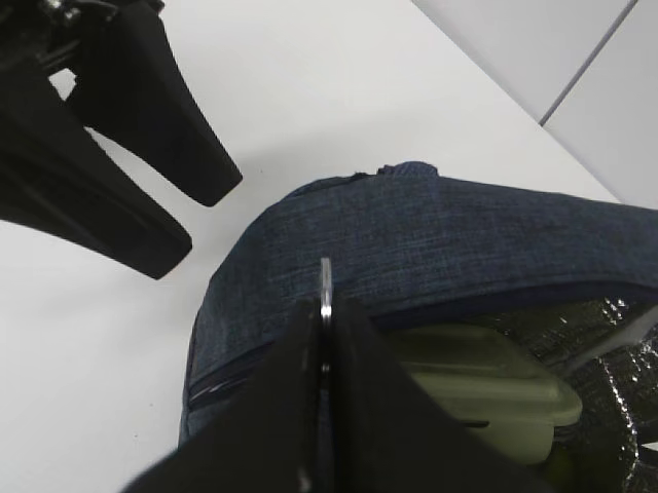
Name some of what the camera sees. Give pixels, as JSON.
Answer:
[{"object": "sage-green lidded lunch box", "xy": [483, 390]}]

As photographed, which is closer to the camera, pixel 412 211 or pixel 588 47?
pixel 412 211

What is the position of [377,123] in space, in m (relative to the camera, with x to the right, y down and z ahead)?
(0.046, -0.102, 0.493)

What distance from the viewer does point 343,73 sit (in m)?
0.525

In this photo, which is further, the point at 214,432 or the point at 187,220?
the point at 187,220

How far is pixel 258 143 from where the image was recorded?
448mm

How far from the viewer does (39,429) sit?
0.293m

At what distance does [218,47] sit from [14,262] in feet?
0.937

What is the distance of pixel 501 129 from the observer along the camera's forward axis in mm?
521

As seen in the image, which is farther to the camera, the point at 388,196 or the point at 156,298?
the point at 156,298

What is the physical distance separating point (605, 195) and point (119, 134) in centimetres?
45.0

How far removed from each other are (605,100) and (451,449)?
20.30 inches

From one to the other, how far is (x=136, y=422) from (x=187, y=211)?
0.155 m

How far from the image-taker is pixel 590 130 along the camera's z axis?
1.677 ft

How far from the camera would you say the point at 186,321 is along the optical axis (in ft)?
1.128

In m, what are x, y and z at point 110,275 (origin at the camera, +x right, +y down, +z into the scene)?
(-0.152, 0.033, 0.350)

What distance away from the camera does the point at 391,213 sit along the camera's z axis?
18.7 centimetres

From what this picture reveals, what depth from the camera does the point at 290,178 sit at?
433mm
